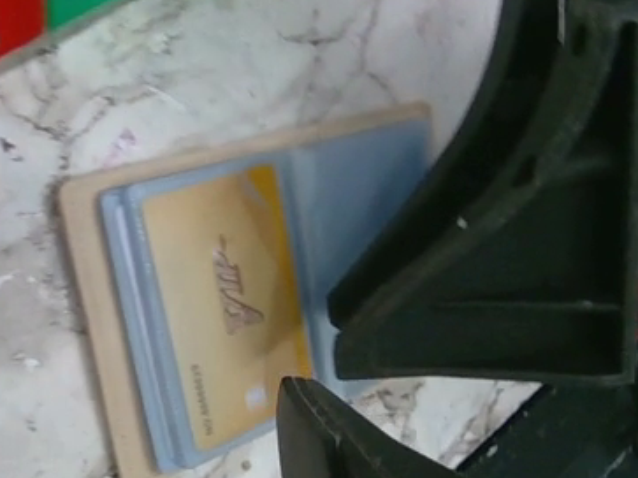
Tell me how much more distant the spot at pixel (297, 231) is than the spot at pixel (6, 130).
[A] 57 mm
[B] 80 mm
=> A
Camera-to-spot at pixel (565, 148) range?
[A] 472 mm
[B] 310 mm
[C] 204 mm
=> C
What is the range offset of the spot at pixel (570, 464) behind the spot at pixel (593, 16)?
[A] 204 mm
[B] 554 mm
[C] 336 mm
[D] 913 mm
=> A
